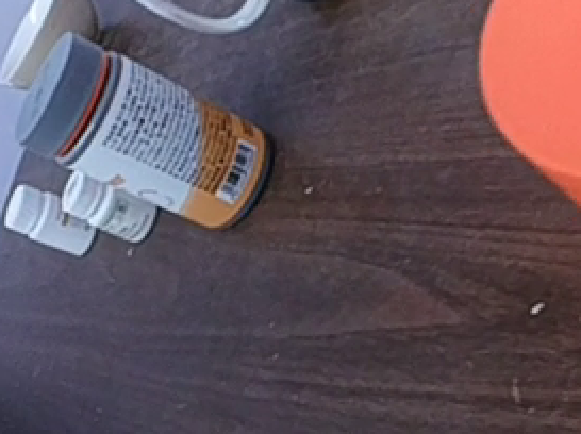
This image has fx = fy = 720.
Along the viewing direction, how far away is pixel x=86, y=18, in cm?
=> approx. 64.0 cm
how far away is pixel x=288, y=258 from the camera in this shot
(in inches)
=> approx. 11.8 in
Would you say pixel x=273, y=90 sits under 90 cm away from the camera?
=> yes
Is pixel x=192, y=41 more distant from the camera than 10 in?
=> yes
